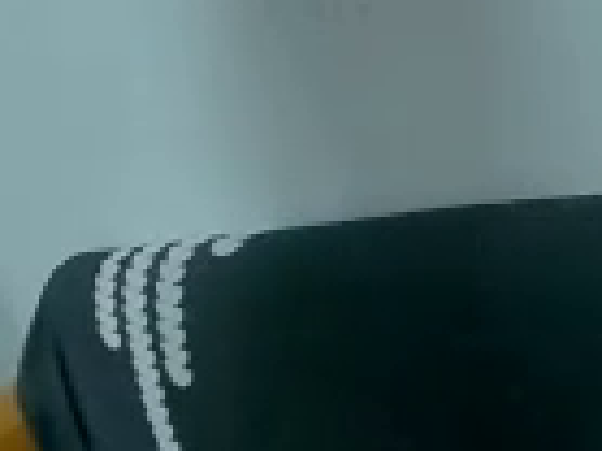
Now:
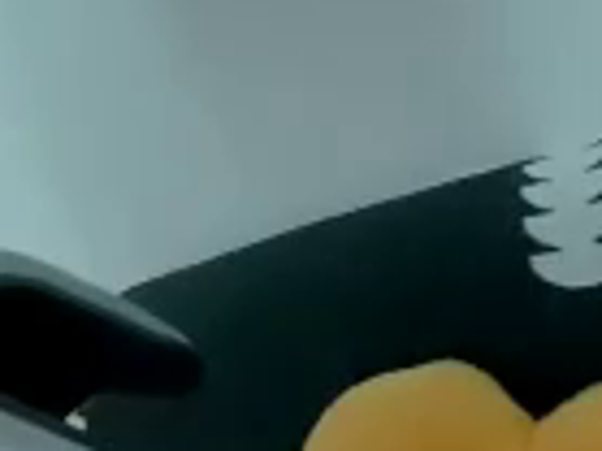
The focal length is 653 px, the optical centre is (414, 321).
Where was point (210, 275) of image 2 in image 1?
[339, 237]
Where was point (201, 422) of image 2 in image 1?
[296, 381]
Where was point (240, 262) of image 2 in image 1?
[381, 230]
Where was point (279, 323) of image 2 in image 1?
[411, 300]
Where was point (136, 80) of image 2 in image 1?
[305, 24]
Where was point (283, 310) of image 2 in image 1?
[418, 288]
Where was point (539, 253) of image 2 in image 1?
out of view
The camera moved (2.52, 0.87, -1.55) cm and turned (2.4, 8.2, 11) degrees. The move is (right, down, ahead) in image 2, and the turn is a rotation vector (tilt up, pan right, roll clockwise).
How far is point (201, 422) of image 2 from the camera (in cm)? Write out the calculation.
In image 1: (296, 381)
Lens distortion: too large to triangulate
Estimated depth ~ 43.9 cm
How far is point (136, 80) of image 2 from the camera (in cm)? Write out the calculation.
In image 1: (305, 24)
Lens distortion: too large to triangulate
Estimated depth ~ 39.5 cm
